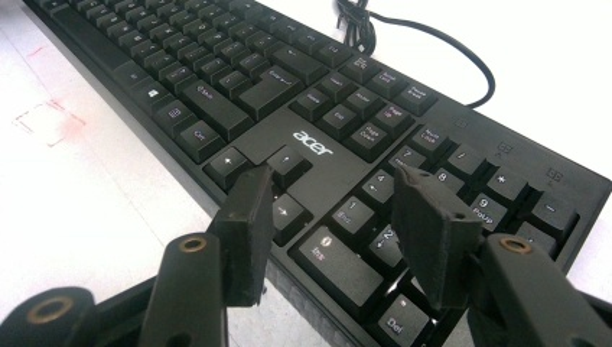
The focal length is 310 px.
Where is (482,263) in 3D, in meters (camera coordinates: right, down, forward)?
(0.037, 0.019, 0.064)

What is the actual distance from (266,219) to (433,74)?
7.01 inches

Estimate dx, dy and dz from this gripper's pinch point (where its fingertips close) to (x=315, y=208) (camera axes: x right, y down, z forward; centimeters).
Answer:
(-0.5, 0.9, 2.3)

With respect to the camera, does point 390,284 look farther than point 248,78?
No

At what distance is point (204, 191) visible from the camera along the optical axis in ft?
0.49

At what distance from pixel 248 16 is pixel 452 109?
0.507 feet

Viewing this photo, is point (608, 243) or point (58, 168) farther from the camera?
point (58, 168)

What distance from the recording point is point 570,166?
0.463ft

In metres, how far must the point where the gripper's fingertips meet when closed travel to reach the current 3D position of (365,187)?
0.03

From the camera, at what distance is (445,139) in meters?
0.15

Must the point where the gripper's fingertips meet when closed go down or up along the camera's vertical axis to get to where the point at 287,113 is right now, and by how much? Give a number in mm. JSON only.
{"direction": "up", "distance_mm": 38}

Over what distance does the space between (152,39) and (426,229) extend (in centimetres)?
22.2

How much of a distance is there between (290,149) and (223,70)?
0.244ft

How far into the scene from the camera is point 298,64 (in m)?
0.19

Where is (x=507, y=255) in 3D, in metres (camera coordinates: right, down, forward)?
(0.040, 0.016, 0.061)

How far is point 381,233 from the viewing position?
123 millimetres

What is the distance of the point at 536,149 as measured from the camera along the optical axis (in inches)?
5.81

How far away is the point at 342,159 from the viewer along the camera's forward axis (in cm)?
14.9

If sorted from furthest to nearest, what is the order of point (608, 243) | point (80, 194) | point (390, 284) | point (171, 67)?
1. point (171, 67)
2. point (80, 194)
3. point (608, 243)
4. point (390, 284)

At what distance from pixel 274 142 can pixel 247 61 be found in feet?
0.21

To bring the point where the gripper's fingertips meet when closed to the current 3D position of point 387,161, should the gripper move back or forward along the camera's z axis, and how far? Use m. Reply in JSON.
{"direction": "forward", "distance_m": 0.035}

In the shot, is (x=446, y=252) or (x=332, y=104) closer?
(x=446, y=252)

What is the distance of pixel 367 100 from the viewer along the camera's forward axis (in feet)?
0.54

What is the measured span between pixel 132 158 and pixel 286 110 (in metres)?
0.09

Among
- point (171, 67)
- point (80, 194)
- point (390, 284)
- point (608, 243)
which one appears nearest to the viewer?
point (390, 284)

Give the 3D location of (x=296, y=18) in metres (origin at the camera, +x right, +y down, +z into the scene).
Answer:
(-0.007, -0.130, 0.264)

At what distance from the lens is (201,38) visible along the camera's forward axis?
0.690 feet
